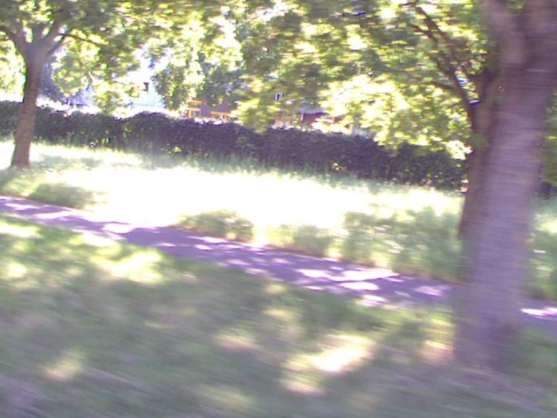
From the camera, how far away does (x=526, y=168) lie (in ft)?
19.1

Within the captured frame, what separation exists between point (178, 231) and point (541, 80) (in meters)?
8.02

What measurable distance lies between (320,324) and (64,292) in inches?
83.0

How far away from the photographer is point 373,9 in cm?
1264

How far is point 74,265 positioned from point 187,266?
135 centimetres

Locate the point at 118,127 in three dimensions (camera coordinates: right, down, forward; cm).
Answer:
(-756, -369, 3946)

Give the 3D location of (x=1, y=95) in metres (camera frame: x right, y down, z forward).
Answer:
(-15.00, -5.92, 45.00)

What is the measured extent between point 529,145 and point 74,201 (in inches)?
417

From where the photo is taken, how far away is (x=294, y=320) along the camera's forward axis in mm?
6836

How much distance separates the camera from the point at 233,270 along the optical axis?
9401 mm

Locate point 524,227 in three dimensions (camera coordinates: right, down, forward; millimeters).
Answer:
(1675, 114, 5868)

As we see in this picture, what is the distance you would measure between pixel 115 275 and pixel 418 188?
24.9m

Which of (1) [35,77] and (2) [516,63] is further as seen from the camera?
(1) [35,77]

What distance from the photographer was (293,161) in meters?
36.2

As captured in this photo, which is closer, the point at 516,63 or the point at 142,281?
the point at 516,63

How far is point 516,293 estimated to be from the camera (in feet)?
19.4

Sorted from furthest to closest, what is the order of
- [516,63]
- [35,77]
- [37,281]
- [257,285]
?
[35,77]
[257,285]
[37,281]
[516,63]

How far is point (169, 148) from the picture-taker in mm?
38197

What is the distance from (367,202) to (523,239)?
18.6m

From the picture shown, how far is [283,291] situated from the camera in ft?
27.2

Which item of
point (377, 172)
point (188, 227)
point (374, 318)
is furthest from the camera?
point (377, 172)

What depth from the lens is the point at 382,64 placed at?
12.4 meters
